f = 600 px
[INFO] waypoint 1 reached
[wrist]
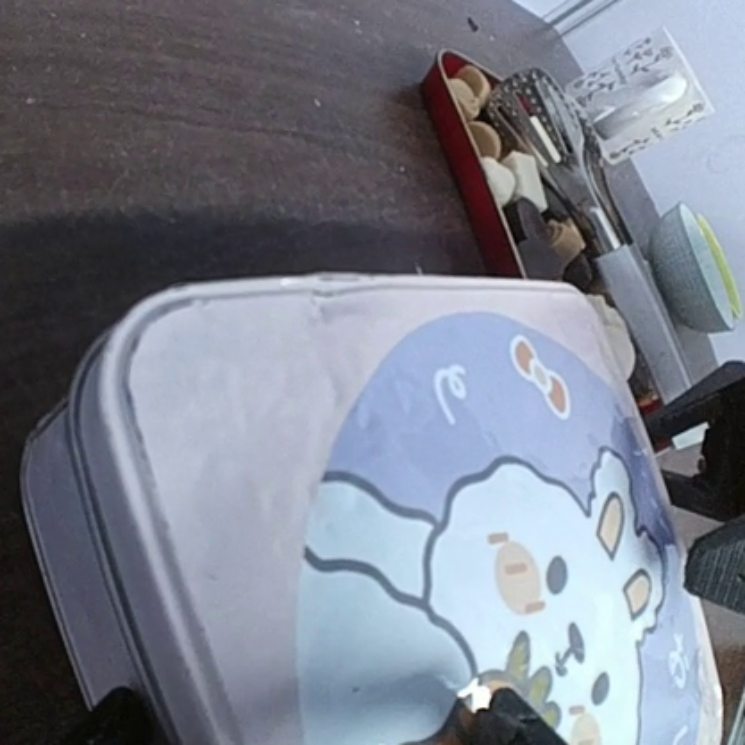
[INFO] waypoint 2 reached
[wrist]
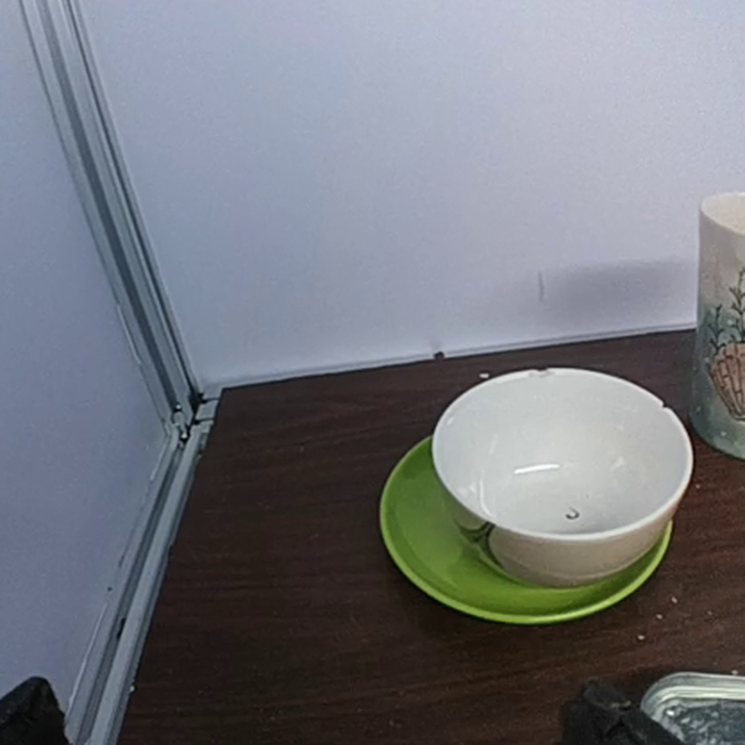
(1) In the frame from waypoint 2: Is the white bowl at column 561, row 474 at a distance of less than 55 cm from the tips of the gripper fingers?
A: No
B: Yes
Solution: B: Yes
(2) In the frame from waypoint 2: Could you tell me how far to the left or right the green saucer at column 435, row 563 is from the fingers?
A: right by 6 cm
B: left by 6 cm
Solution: A: right by 6 cm
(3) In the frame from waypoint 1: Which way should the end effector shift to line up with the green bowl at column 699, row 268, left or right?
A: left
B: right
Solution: B: right
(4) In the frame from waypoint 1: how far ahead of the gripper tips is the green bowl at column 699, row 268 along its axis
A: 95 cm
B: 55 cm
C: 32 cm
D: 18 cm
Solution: C: 32 cm
